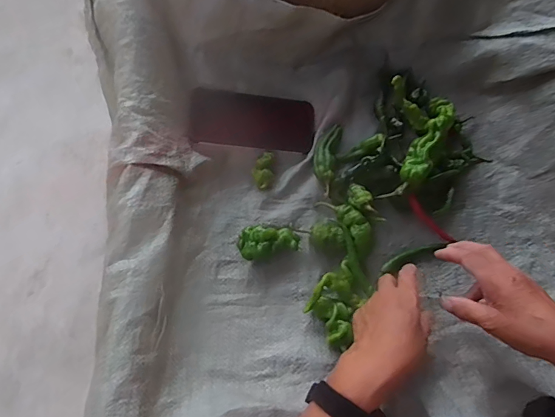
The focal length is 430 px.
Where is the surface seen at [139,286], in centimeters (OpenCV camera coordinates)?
(-14.9, 8.4, 46.8)

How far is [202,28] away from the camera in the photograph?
57.9cm

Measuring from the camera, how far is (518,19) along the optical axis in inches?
22.64

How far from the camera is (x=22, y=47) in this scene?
4.600 ft

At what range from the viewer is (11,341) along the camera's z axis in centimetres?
94.5

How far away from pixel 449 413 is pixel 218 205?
35.9 cm

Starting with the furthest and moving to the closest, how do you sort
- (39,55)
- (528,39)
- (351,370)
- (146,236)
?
(39,55) > (528,39) > (146,236) > (351,370)

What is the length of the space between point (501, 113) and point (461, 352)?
0.328 meters

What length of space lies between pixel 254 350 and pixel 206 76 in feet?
1.233

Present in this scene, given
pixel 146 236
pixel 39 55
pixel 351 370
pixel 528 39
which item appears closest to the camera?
pixel 351 370

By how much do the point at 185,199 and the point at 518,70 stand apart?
466mm

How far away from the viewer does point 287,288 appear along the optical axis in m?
0.543

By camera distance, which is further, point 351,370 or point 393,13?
point 393,13

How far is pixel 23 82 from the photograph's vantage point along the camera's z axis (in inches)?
50.91

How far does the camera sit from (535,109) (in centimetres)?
56.4

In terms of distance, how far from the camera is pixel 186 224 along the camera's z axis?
545 millimetres

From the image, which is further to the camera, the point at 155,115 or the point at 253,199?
the point at 253,199

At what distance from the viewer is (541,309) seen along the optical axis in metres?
0.400

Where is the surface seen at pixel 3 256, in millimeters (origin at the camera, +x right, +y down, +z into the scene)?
(-663, 117, 1045)

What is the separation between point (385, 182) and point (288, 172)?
0.130 metres

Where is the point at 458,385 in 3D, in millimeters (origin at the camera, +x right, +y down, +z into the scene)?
(195, 191, 466)

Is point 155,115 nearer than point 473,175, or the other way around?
point 155,115

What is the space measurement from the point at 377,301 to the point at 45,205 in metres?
0.951
